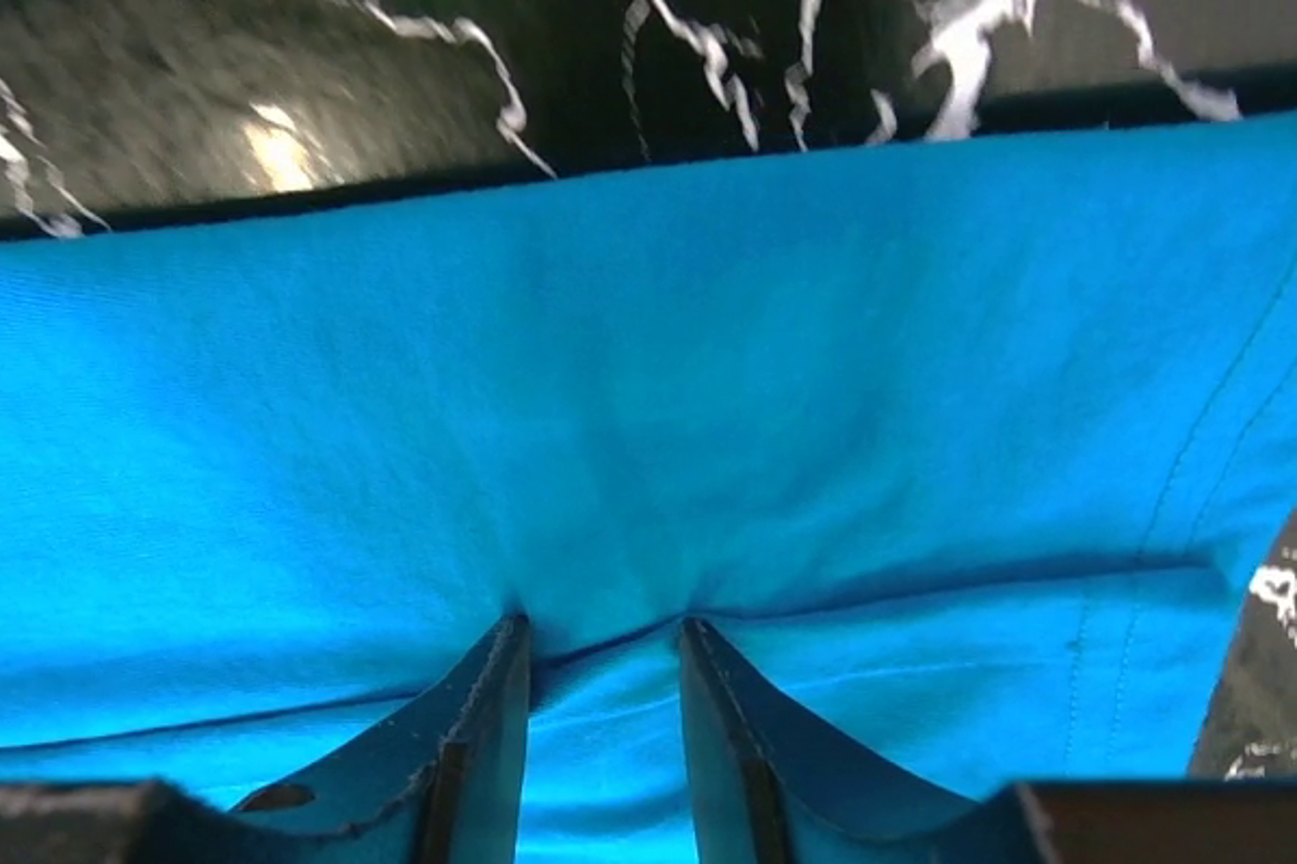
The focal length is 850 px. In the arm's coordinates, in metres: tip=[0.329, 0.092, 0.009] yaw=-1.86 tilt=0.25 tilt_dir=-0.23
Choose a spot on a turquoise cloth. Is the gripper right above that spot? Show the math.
Turquoise cloth: pixel (934, 416)
Spot straight below the gripper: (602, 639)
Offset right in the picture: about 0.048 m
Offset up in the picture: about 0.045 m
Picture right, in the arm's axes = (cos(yaw), sin(yaw)) = (cos(-1.86), sin(-1.86)) = (-0.285, -0.958)
Picture up, in the arm's axes = (-sin(yaw), cos(yaw)) = (0.958, -0.285)
Move = offset right * picture right + offset up * picture up = 0.048 * (-0.285, -0.958) + 0.045 * (0.958, -0.285) = (0.029, -0.059) m
New position = tip + move = (0.329, 0.092) + (0.029, -0.059) = (0.358, 0.033) m
Length of the move = sqrt(0.029^2 + (-0.059)^2) = 0.066 m
Lined up (within 0.02 m)? 0.066 >= 0.02, so no
